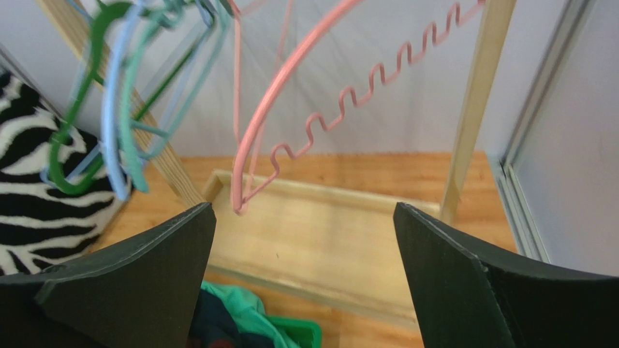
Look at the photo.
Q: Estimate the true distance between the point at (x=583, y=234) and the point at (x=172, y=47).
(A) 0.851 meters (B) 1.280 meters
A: (A)
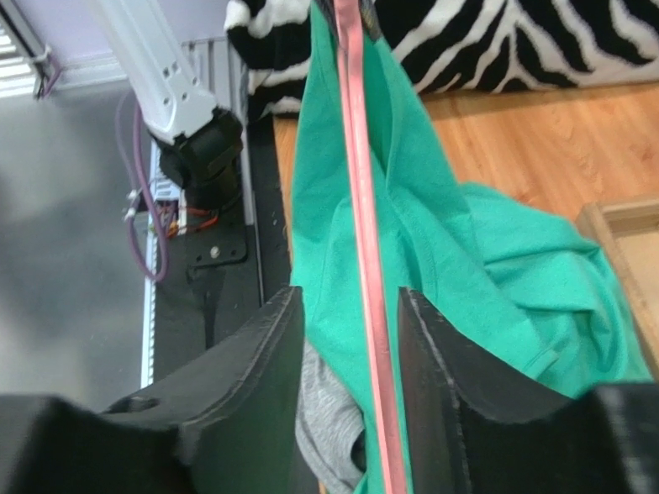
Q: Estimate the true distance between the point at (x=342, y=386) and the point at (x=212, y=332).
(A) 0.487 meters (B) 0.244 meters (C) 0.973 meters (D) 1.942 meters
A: (B)
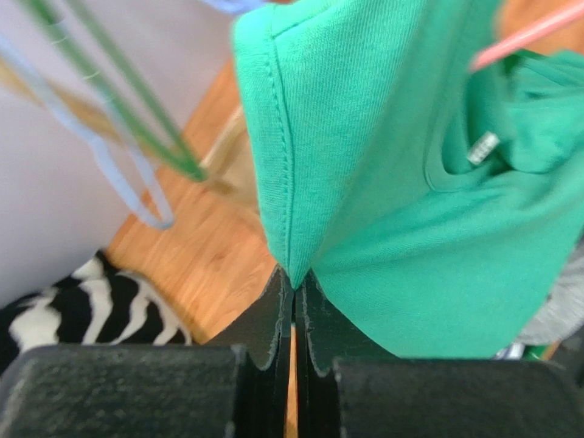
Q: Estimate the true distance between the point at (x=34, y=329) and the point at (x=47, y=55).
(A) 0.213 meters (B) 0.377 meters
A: (B)
